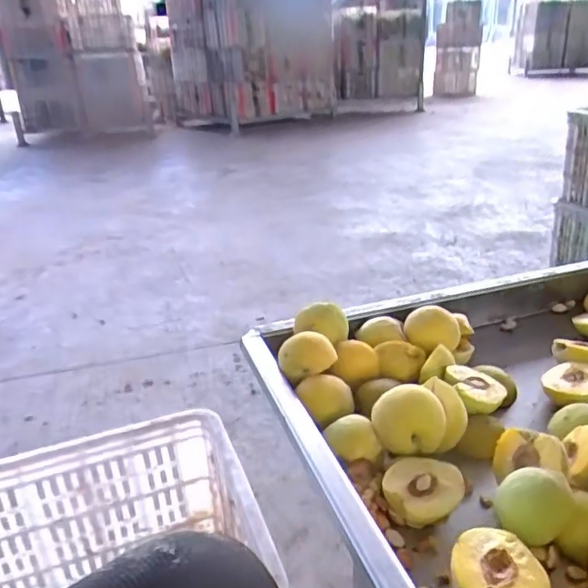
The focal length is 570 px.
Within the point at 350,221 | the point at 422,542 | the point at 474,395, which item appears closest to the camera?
the point at 422,542

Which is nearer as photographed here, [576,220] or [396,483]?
[396,483]

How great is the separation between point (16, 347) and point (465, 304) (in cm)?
130.3

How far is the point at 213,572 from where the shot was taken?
0.36 m

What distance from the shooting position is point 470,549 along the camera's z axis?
15.17 inches

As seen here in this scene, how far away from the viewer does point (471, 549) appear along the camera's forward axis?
385 millimetres

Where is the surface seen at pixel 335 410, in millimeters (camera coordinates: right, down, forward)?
(38, 108, 527)

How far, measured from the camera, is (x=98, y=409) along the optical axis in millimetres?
1329

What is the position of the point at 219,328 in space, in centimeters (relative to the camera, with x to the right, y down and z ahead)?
(-20.8, 9.6, 159.0)

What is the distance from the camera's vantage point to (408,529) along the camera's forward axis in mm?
445

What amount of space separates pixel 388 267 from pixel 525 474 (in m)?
1.66

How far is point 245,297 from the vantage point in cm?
193.2

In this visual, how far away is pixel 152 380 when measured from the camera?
4.642 ft

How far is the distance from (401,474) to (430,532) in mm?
47

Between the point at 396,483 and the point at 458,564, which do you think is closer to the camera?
the point at 458,564

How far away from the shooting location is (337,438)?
19.79 inches

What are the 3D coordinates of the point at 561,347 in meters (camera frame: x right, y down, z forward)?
(0.295, 0.059, 0.630)

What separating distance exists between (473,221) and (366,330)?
2000mm

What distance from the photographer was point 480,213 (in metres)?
2.50

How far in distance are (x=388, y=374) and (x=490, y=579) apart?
25.0cm

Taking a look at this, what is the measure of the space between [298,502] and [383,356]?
0.53 meters

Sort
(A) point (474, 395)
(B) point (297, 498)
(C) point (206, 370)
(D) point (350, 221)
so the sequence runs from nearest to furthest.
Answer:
(A) point (474, 395), (B) point (297, 498), (C) point (206, 370), (D) point (350, 221)

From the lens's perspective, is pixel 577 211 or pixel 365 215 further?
pixel 365 215
